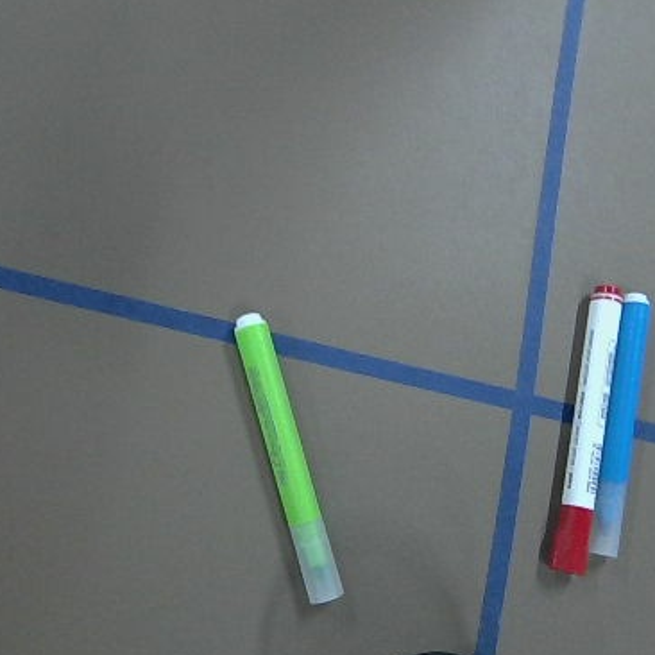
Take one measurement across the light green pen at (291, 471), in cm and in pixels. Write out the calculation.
Actual size ≈ 13.2 cm
Edges: (246, 313), (327, 599)
Size in the image = √((327 - 246)² + (599 - 313)²) = 297 px
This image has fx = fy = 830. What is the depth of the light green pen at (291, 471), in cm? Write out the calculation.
Distance = focal length × actual size / size in the image = 830 × 13.2 / 297 = 36.9 cm
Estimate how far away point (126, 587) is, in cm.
36.0
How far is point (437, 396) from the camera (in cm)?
40.5
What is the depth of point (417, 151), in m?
0.429
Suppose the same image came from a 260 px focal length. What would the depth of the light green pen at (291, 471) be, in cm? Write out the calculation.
Distance = focal length × actual size / size in the image = 260 × 13.2 / 297 = 11.6 cm
